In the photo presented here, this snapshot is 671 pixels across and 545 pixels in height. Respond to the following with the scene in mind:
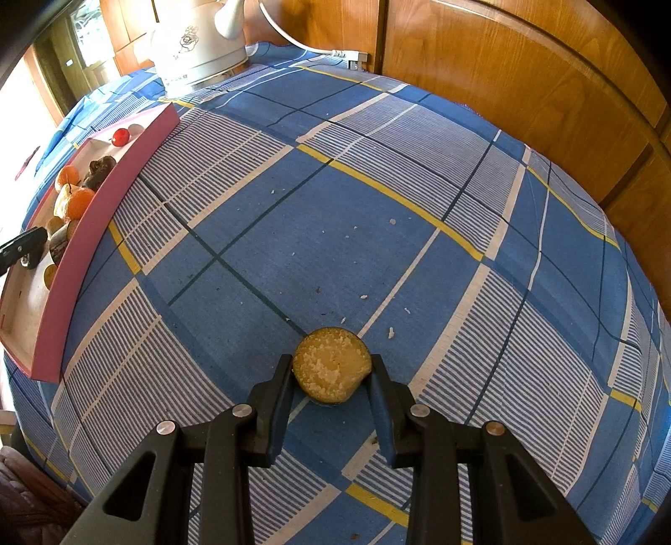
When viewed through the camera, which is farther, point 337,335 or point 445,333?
point 445,333

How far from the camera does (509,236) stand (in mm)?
156

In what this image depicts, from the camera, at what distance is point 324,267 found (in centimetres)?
14.6

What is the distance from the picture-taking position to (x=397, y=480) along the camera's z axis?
0.330ft

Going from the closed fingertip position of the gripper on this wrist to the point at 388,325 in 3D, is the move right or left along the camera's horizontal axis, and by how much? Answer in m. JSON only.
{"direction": "right", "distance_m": 0.030}

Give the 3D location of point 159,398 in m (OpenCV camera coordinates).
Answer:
(-0.095, 0.059, 0.112)

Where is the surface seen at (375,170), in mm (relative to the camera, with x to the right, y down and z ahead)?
(34, -92, 176)

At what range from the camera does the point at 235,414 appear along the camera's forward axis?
0.07m

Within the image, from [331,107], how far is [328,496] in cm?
31.0

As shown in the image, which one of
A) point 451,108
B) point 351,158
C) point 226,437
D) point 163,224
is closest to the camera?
point 226,437

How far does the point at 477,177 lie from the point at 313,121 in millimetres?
155

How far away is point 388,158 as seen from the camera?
0.18 m

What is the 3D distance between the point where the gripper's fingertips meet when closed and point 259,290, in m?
0.06

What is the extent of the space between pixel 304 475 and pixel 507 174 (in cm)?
28.1

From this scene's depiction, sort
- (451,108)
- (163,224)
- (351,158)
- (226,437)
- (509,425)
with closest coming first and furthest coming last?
(226,437), (509,425), (163,224), (351,158), (451,108)

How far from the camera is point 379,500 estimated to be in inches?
3.78

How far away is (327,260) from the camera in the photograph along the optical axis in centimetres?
14.8

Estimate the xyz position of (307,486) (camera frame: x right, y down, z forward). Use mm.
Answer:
(-11, 94, 100)

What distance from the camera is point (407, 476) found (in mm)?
101

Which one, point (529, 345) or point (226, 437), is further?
point (529, 345)

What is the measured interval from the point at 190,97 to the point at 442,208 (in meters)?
0.36

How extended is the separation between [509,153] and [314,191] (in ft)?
0.71

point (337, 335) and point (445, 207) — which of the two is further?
point (445, 207)

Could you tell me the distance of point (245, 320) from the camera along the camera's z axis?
133mm

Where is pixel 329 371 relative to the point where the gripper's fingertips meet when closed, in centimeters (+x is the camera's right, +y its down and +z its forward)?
(-0.1, -0.5, -2.8)

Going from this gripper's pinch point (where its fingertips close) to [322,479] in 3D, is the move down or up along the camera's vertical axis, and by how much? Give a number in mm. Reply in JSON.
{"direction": "down", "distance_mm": 54}

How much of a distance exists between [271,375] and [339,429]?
0.04 m
